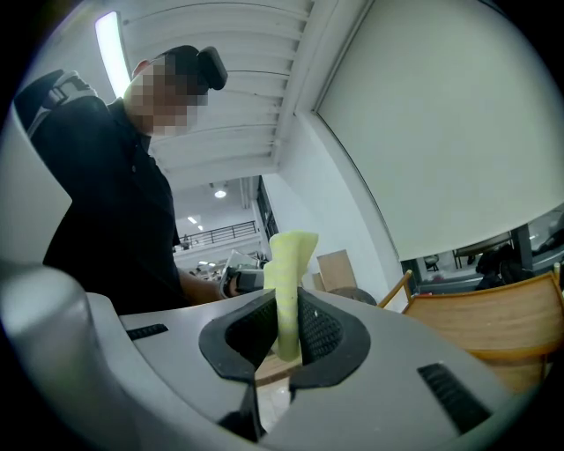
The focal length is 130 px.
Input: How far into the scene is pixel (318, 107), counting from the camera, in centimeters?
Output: Somewhere near 125.9 cm.
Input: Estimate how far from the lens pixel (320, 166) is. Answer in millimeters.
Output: 1267 mm or so.
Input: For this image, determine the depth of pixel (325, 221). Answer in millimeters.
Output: Depth: 1417 mm.
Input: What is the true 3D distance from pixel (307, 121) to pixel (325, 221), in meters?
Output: Looks like 1.122 m.
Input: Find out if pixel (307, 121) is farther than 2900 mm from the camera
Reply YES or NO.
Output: NO
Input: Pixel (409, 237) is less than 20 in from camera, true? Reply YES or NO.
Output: NO
